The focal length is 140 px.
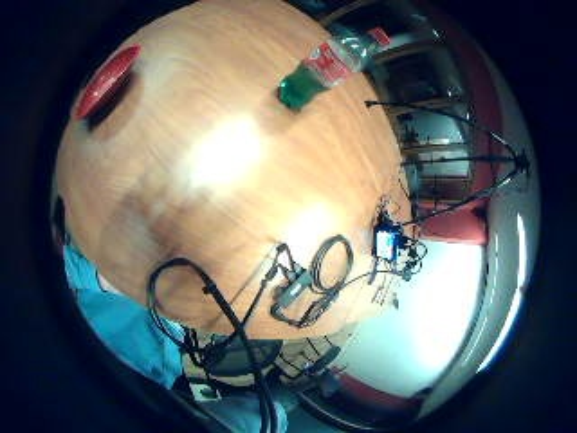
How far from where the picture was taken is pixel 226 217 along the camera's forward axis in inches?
7.12

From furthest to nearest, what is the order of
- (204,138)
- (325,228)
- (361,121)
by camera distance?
(361,121) → (325,228) → (204,138)

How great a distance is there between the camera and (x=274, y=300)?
8.87 inches

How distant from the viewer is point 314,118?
0.913ft

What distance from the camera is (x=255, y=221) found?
0.675ft

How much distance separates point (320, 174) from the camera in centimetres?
28.2

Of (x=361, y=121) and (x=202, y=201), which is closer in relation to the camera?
(x=202, y=201)

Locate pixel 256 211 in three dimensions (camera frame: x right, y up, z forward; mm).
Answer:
(-56, -5, 207)

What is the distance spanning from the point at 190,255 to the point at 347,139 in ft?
1.428

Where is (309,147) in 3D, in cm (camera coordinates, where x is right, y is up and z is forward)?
(3.4, 12.8, 26.8)

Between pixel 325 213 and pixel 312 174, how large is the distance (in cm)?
8.9

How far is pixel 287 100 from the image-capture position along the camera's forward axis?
0.219 m

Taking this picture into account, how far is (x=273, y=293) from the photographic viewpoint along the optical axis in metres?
0.226

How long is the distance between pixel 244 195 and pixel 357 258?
0.360 meters

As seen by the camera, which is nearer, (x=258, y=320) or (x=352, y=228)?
(x=258, y=320)

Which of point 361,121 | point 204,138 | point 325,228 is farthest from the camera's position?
point 361,121

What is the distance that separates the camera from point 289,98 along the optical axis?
21.4 centimetres

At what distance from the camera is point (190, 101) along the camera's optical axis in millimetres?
137

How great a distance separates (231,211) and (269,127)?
0.526 ft

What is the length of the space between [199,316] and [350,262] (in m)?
0.347

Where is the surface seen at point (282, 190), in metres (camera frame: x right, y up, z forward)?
(-0.018, 0.031, 0.233)

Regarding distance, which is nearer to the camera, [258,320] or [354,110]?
[258,320]

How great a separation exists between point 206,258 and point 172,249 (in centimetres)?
5.0
